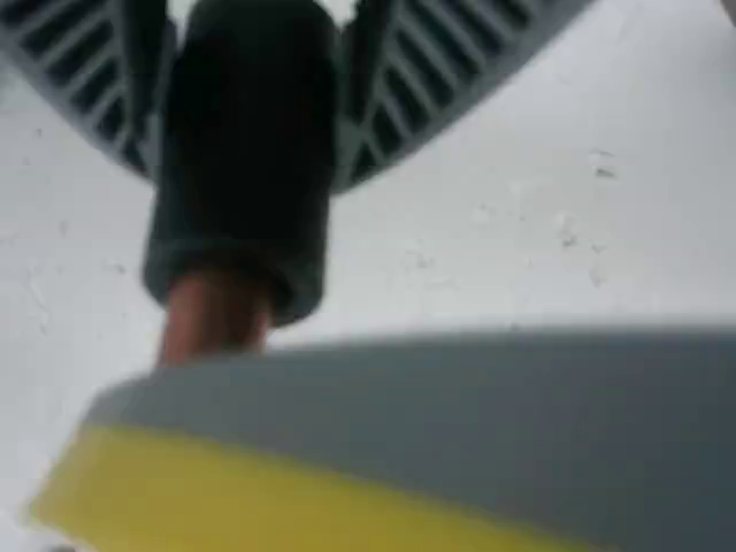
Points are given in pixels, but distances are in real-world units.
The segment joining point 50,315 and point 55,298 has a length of 1.0 cm.
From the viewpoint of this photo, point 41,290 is 27.8 cm away.
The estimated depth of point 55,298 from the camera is 27.6 cm.
